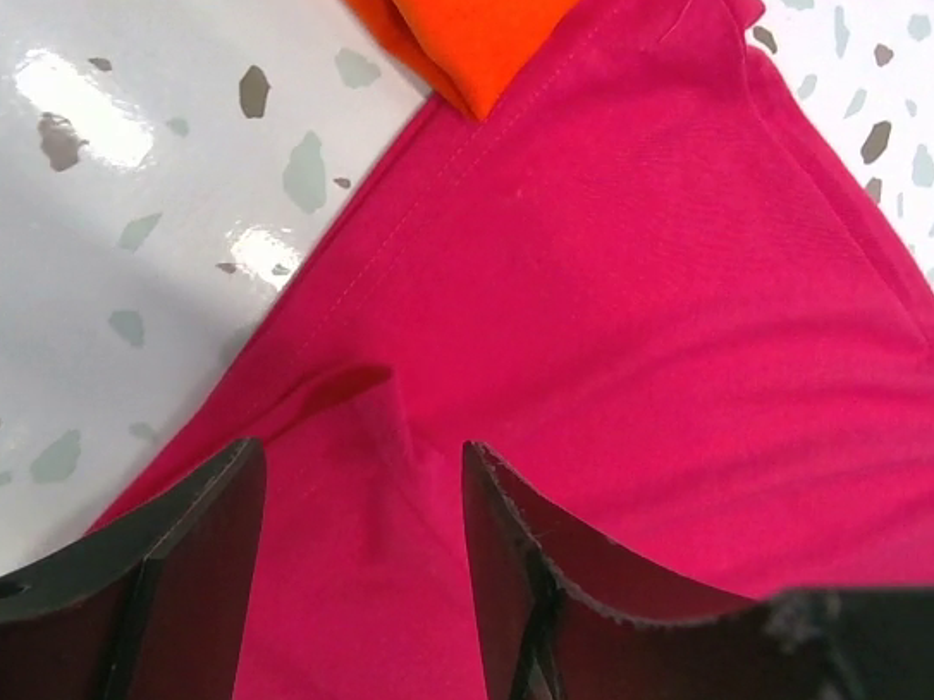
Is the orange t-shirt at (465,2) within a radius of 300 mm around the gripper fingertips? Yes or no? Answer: Yes
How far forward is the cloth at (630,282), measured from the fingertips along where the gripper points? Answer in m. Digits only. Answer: 0.094
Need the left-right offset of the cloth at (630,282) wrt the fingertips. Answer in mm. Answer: right 92
